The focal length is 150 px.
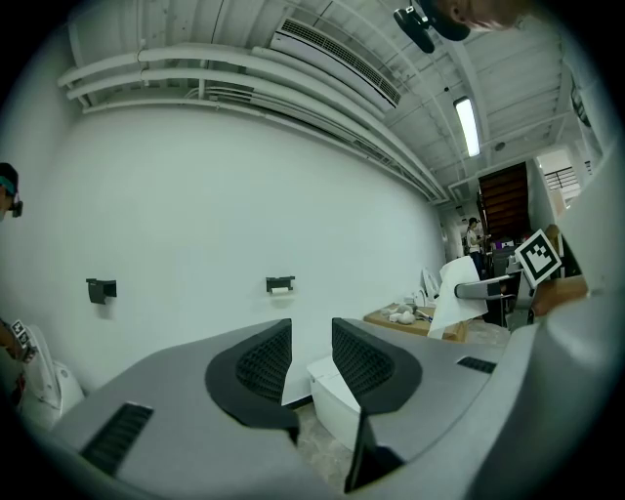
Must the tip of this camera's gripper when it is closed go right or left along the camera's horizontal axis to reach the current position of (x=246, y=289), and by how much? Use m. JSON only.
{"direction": "left", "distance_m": 0.446}

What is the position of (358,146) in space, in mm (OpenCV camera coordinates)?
(584, -1307, 1641)

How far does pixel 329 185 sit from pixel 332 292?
39.86 inches

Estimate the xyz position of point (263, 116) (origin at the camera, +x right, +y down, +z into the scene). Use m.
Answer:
(-0.454, -1.188, 1.029)

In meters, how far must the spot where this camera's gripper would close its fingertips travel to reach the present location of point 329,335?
1.266

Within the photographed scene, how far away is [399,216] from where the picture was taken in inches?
79.76

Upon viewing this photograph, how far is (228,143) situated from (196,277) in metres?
1.036

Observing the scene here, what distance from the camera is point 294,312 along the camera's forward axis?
1.034m

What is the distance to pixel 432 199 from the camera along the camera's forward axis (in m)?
2.880

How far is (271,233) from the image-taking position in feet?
3.389

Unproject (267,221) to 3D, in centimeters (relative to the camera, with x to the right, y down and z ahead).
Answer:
(-33.5, -19.4, 102.7)

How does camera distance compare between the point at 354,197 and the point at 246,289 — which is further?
the point at 354,197

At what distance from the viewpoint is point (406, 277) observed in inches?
75.46

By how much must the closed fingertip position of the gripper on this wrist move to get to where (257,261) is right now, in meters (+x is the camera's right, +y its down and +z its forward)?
(-0.387, 0.036, 0.846)

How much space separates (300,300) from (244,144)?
4.386 ft

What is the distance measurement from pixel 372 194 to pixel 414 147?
4.683 ft

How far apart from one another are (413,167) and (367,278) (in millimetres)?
1969

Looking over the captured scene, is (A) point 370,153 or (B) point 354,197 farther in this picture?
(A) point 370,153

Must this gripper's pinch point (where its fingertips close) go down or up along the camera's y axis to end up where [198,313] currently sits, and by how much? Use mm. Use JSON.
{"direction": "down", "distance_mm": 353}

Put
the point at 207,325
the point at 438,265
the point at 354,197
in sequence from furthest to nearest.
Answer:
the point at 438,265 → the point at 354,197 → the point at 207,325

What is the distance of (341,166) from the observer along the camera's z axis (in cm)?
151.7

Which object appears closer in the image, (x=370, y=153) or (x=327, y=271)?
(x=327, y=271)

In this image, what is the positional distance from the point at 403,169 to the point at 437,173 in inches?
54.82

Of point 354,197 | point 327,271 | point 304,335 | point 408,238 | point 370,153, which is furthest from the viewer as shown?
point 408,238

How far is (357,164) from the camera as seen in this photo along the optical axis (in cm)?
168.4

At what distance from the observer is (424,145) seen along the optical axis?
1.808 metres

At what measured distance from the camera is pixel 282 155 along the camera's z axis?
116.3 cm
